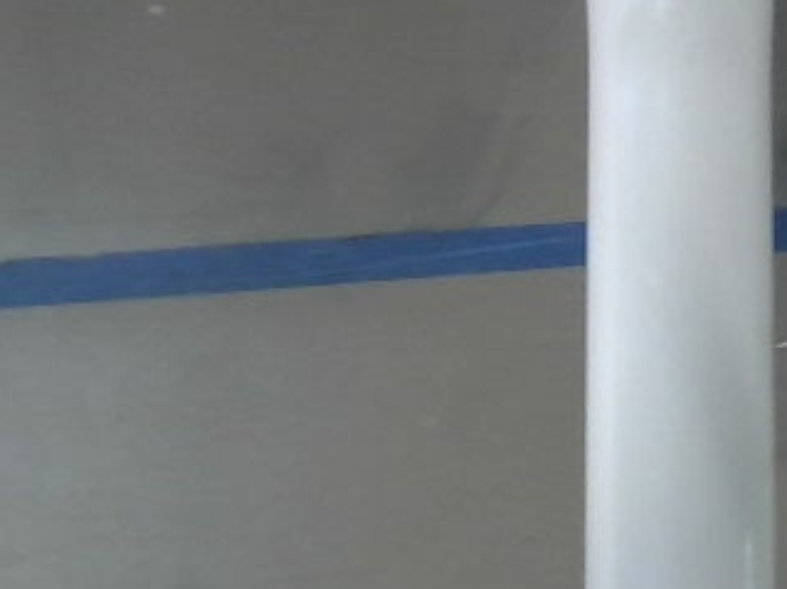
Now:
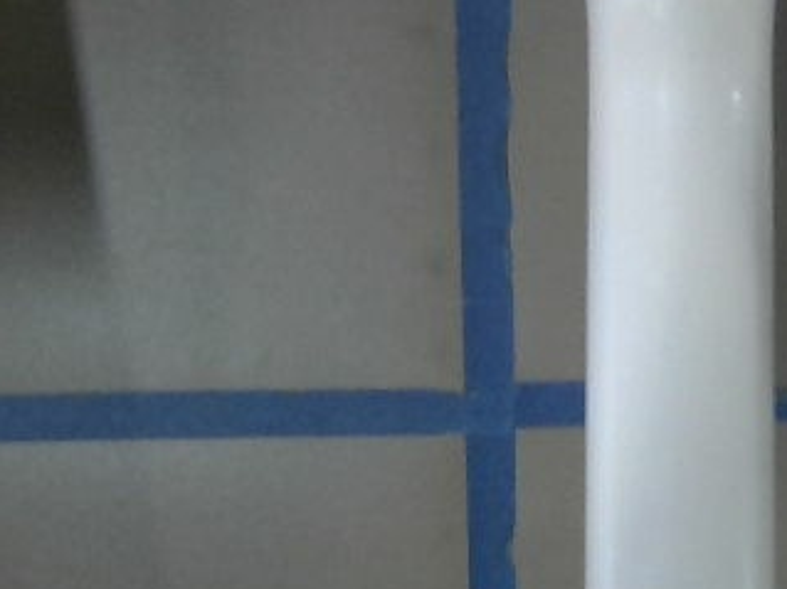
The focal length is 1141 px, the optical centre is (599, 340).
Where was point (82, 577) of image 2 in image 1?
out of view
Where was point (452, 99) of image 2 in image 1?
out of view
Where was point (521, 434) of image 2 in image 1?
out of view
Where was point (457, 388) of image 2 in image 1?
out of view
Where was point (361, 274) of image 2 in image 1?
out of view
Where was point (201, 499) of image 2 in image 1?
out of view
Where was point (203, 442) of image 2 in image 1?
out of view
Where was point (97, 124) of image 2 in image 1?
out of view
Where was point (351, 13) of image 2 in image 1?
out of view
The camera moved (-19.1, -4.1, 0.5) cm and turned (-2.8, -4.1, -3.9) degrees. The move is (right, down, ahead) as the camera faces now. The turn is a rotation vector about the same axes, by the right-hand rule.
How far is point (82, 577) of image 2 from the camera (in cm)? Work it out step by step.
Same point in image 1: out of view, so can't triangulate
Depth by eye ≈ 23.0 cm
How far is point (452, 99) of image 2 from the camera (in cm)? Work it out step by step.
Same point in image 1: out of view, so can't triangulate
Depth by eye ≈ 20.6 cm
